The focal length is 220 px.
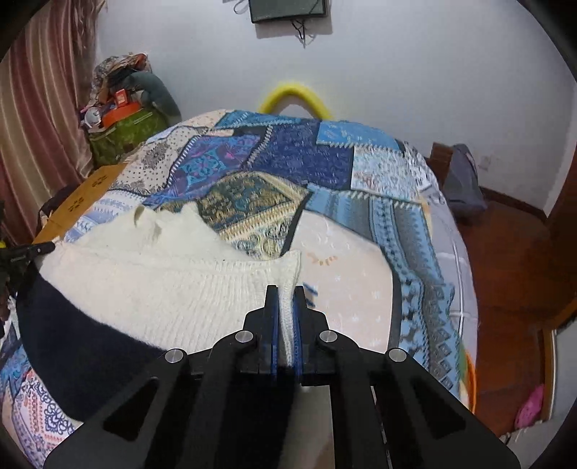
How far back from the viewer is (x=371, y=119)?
3.382ft

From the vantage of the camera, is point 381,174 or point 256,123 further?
point 256,123

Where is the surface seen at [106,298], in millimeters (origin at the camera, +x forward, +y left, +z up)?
(143, 150, -50)

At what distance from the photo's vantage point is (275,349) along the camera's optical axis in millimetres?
73

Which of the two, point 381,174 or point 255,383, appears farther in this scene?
point 381,174

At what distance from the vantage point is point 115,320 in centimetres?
12.6

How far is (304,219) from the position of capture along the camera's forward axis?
215mm

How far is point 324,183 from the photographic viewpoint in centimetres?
35.8

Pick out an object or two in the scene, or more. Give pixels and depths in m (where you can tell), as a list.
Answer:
- patchwork quilt [288,169]: 0.396 m
- collar [169,220]: 0.221 m
- dark navy band [75,354]
- yellow hoop [292,96]

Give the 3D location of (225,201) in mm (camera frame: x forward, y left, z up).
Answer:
(257, 66, 46)

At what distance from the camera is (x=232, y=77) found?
3.447ft

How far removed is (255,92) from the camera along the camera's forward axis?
3.619ft

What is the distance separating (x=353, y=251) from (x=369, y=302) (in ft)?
0.16

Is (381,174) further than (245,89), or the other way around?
(245,89)

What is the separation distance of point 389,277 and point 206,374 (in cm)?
14.6

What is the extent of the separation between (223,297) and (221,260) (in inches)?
1.35

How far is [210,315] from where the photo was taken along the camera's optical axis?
0.13 m

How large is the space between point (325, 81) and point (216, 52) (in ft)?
2.23
